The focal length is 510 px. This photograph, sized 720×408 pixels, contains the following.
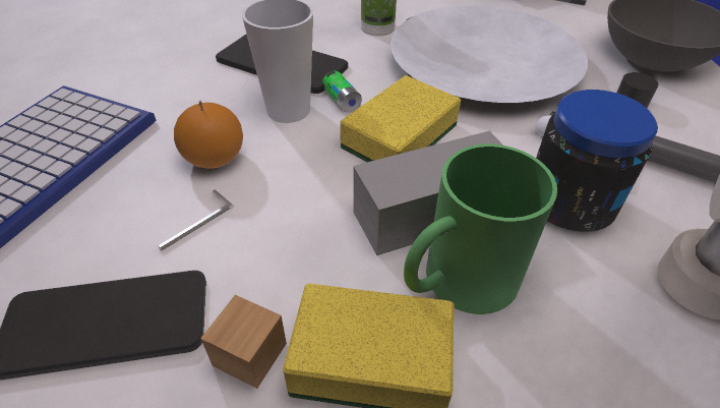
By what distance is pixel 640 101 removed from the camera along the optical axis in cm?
56.8

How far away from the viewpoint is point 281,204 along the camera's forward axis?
1.544 feet

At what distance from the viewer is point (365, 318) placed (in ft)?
1.122

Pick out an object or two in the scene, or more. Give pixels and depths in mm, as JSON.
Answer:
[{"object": "jar", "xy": [595, 156], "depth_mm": 391}, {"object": "battery", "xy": [342, 92], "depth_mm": 560}, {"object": "mug", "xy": [478, 240], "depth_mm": 332}, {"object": "plate", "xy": [489, 54], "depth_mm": 660}]

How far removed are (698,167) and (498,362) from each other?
0.299 meters

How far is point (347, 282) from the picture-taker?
1.342 feet

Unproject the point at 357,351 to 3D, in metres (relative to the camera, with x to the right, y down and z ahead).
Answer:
(-0.002, 0.095, 0.325)

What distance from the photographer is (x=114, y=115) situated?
0.537m

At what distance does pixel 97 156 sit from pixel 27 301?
0.165 meters

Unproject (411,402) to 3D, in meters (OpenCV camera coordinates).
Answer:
(0.033, 0.126, 0.320)

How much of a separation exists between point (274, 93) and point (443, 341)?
32.0cm

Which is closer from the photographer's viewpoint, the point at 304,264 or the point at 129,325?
the point at 129,325

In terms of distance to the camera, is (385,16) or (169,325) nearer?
(169,325)

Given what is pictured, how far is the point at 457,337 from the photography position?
375 millimetres

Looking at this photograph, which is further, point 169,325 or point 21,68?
point 21,68

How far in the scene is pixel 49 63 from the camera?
25.30 inches

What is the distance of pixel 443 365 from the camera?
31.9 cm

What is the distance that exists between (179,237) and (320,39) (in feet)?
1.235
